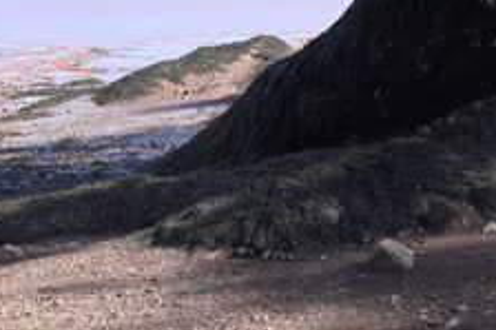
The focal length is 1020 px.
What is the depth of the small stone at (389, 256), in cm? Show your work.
Edges: (368, 254), (416, 254)
Real size ≈ 24.9 cm
Size in pixels = 416 − 368 = 48 px
Depth = focal length × real size / size in pixels = 1020 × 24.9 / 48 = 529.1 cm
